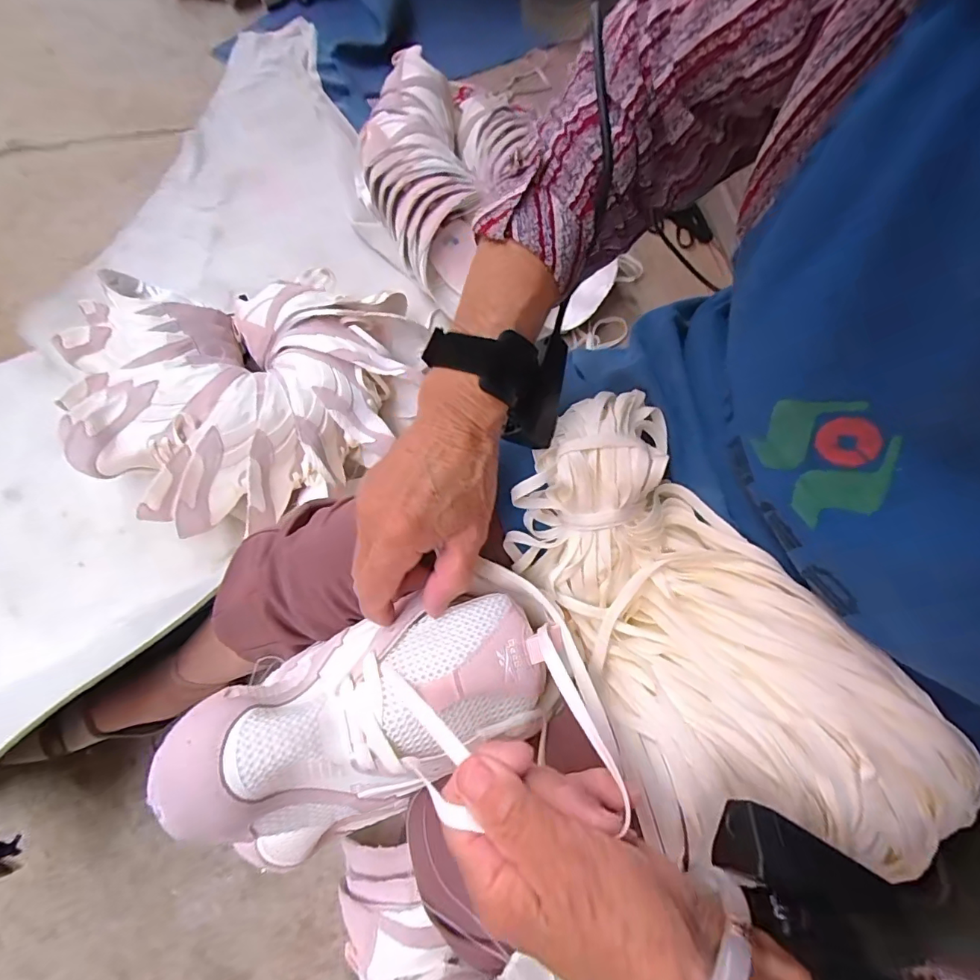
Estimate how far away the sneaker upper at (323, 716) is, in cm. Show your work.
Edges: (158, 823), (533, 632)
Physical size ≈ 23.3 cm
Size in pixels = √((533 − 158)² + (823 − 632)²) = 421 px
Focal length ≈ 490 px
Distance from the camera = focal length × physical size ÷ size in pixels = 490 × 23.3 ÷ 421 = 27.1 cm
